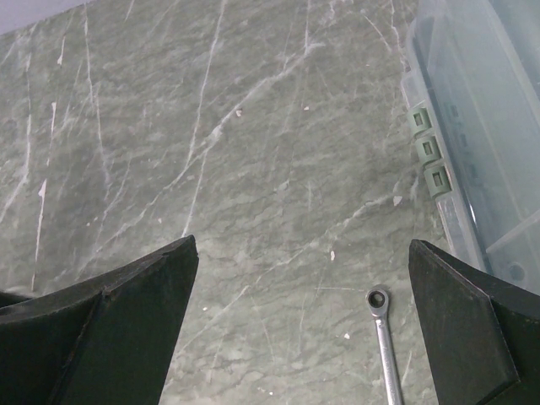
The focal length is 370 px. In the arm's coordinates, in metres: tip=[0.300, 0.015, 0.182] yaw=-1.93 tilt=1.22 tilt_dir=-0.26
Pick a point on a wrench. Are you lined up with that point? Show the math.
Wrench: pixel (378, 299)
Spot straight below the gripper: (367, 288)
Error right in the picture ~ 0.009 m
Error up in the picture ~ -0.008 m
Picture right, in the arm's axes = (cos(yaw), sin(yaw)) = (cos(-1.93), sin(-1.93)) = (-0.352, -0.936)
Picture up, in the arm's axes = (-sin(yaw), cos(yaw)) = (0.936, -0.352)
Move = error right * picture right + error up * picture up = 0.009 * (-0.352, -0.936) + (-0.008) * (0.936, -0.352) = (-0.011, -0.006) m
Goal = tip + move = (0.300, 0.015) + (-0.011, -0.006) = (0.289, 0.009) m
Distance to move = sqrt((-0.011)**2 + (-0.006)**2) = 0.013 m
Lined up (within 0.02 m)? 0.013 < 0.02, so yes
